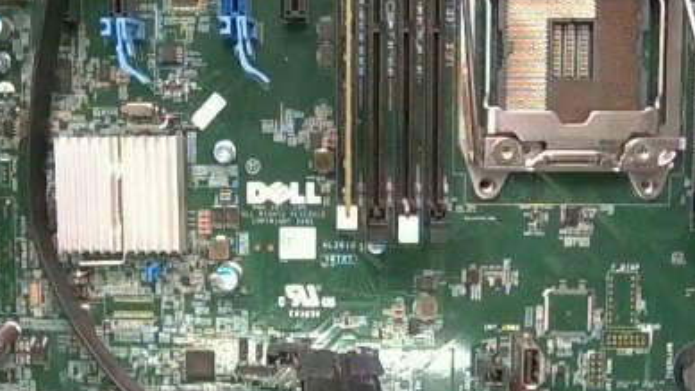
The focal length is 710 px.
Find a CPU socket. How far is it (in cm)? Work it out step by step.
Position in the image: (570, 59)
Edge pixels: (460, 49), (681, 49)
Size in pixels = 681 - 460 = 221 px
True size ≈ 7.7 cm
Distance from the camera = focal length · true size / size in pixels = 710 · 7.7 / 221 = 24.7 cm
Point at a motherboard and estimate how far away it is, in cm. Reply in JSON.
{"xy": [451, 15], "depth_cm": 24.7}
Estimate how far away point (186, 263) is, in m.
0.258
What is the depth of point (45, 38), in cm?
24.3
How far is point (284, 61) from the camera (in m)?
0.252
